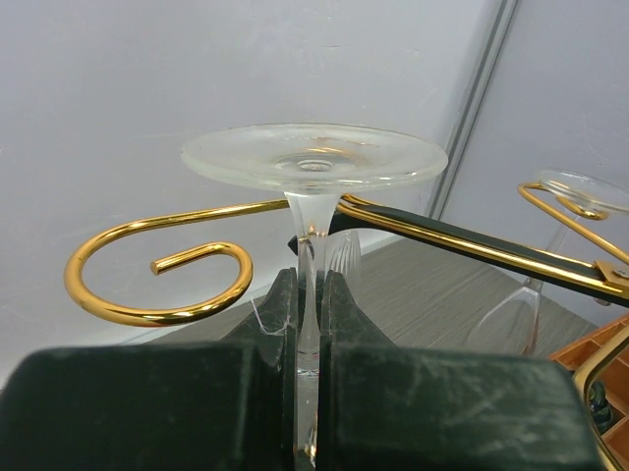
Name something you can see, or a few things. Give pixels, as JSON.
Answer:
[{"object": "upturned wine glass", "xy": [313, 156]}]

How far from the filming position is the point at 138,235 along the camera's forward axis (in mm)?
408

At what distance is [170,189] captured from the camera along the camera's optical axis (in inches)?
16.04

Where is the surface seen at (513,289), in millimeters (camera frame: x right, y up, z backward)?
(344, -91, -660)

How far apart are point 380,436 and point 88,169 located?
385 mm

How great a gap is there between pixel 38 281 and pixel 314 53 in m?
0.377

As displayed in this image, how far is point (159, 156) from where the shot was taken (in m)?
0.383

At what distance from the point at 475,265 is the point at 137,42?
63.1 cm

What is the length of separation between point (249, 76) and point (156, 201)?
165 mm

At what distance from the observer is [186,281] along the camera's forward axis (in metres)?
0.479

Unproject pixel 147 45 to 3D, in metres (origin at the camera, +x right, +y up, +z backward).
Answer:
(-0.144, 0.166, -0.330)

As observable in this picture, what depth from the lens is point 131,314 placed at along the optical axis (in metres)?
0.098

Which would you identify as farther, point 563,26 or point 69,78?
point 563,26

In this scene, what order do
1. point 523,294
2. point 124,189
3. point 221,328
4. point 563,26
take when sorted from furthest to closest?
point 563,26 → point 221,328 → point 124,189 → point 523,294

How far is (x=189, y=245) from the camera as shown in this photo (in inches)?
18.04

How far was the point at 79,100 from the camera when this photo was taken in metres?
0.315

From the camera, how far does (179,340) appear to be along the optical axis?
1.495 feet

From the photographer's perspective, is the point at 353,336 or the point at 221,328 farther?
the point at 221,328
